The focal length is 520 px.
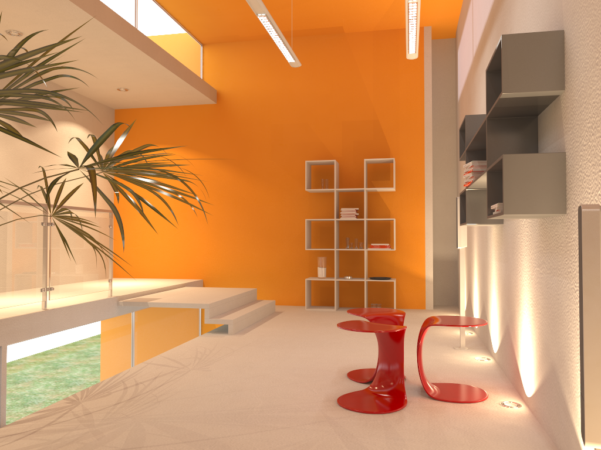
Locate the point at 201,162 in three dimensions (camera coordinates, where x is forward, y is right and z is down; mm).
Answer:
(7717, -1466, -927)

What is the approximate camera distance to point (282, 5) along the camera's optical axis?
6.46 metres

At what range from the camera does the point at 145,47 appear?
18.4 feet

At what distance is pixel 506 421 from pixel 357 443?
860mm

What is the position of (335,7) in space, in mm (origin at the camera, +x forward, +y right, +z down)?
(6508, 437, -2727)

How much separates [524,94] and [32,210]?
229 inches

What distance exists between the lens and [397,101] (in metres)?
7.15

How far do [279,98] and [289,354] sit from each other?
4345 millimetres

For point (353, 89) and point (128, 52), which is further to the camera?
point (353, 89)

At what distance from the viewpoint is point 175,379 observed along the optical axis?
352 cm

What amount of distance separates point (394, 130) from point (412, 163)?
52cm

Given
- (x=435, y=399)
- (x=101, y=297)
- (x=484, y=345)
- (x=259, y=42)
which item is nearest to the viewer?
(x=435, y=399)

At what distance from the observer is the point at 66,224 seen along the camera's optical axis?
11.7 ft

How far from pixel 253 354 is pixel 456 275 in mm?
4102

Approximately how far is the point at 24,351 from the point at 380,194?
469 cm

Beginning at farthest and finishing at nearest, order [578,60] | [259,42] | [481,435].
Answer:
1. [259,42]
2. [481,435]
3. [578,60]

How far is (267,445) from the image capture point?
2.40 meters

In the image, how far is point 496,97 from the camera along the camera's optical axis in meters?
2.72

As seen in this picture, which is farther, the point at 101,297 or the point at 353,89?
the point at 353,89

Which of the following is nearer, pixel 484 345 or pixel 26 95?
pixel 26 95

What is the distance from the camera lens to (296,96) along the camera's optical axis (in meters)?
7.45

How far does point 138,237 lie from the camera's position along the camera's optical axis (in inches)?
311

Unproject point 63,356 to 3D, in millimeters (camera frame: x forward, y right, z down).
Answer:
(4639, -2111, 1174)
